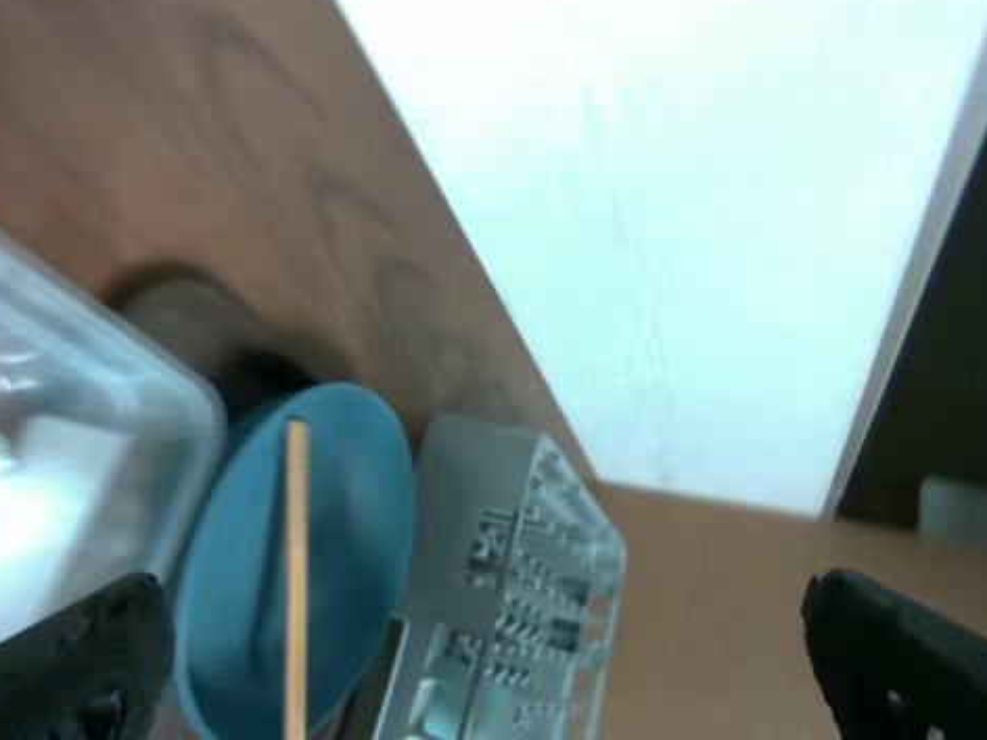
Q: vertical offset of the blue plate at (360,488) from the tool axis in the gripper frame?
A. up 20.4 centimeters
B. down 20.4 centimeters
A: B.
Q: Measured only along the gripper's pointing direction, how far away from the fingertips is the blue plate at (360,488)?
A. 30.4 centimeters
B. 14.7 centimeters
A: A.
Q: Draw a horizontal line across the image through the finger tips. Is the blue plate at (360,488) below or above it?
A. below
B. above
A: B.
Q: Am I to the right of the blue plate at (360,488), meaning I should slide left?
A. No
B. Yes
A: B.
